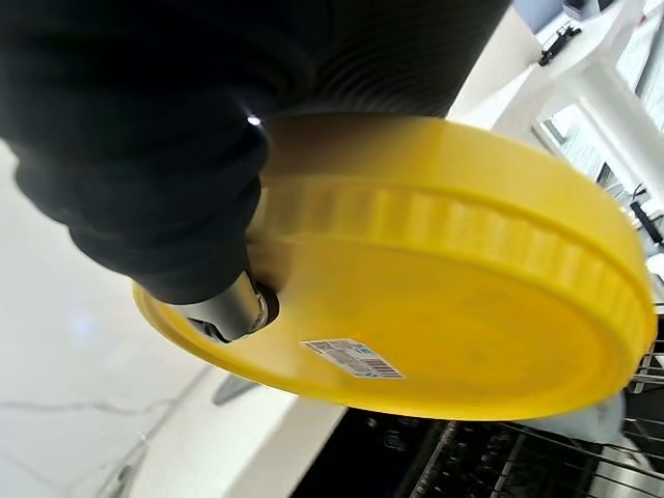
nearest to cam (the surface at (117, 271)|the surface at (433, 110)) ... the surface at (117, 271)
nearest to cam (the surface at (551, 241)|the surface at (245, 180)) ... the surface at (245, 180)
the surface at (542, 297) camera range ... 3.4 inches
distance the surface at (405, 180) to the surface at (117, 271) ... 2.5 inches
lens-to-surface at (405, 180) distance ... 3.0 inches
